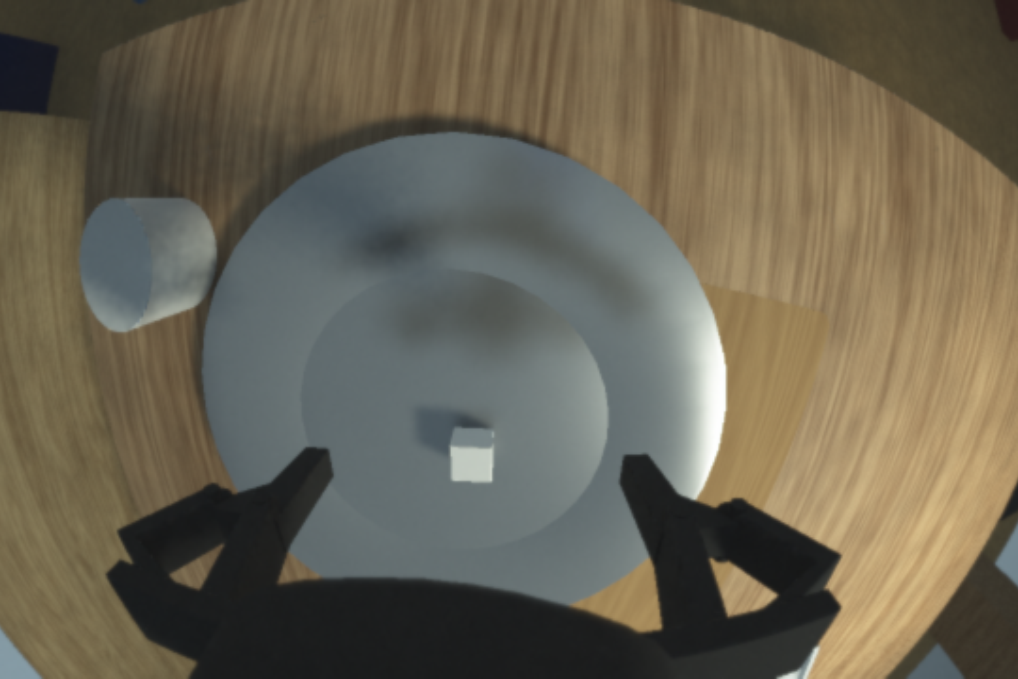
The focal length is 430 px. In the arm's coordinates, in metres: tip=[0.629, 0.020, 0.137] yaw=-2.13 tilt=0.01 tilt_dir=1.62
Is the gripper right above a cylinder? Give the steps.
Cylinder: at (146, 259)
Where the gripper would land: (486, 381)
Gap right in the image: about -0.133 m
Gap up in the image: about 0.060 m
Image right, in the arm's axes = (cos(yaw), sin(yaw)) = (cos(-2.13), sin(-2.13)) = (-0.531, -0.848)
Image up, in the arm's axes = (-sin(yaw), cos(yaw)) = (0.848, -0.531)
Move = gap right * image right + gap up * image up = -0.133 * (-0.531, -0.848) + 0.060 * (0.848, -0.531) = (0.122, 0.081) m
Goal = tip + move = (0.629, 0.020) + (0.122, 0.081) = (0.751, 0.101) m
Length of the move = sqrt(0.122^2 + 0.081^2) = 0.146 m
Lined up (within 0.02 m)? 0.146 >= 0.02, so no
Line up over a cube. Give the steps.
Cube: at (472, 455)
Where the gripper would land: (486, 381)
Gap right in the image: about -0.005 m
Gap up in the image: about -0.027 m
Image right, in the arm's axes = (cos(yaw), sin(yaw)) = (cos(-2.13), sin(-2.13)) = (-0.531, -0.848)
Image up, in the arm's axes = (-sin(yaw), cos(yaw)) = (0.848, -0.531)
Move = gap right * image right + gap up * image up = -0.005 * (-0.531, -0.848) + (-0.027) * (0.848, -0.531) = (-0.020, 0.019) m
Goal = tip + move = (0.629, 0.020) + (-0.020, 0.019) = (0.609, 0.039) m
Length of the move = sqrt((-0.020)^2 + 0.019^2) = 0.028 m
Lined up to begin with (within 0.02 m)? 0.028 >= 0.02, so no
